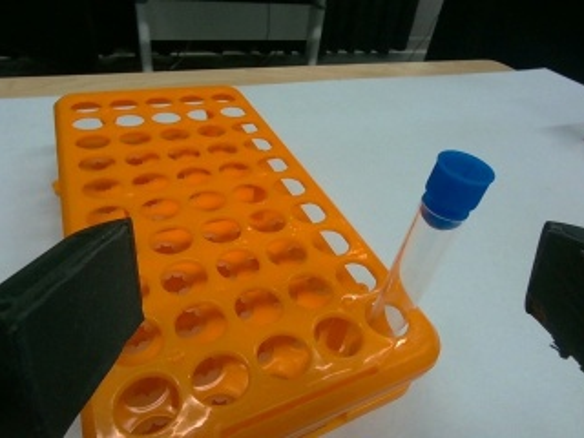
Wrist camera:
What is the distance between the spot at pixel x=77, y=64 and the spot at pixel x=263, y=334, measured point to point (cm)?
~172.5cm
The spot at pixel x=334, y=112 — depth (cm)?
~40.5cm
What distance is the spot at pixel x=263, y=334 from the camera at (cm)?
~14.3cm
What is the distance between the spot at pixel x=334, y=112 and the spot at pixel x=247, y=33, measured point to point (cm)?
~152.7cm
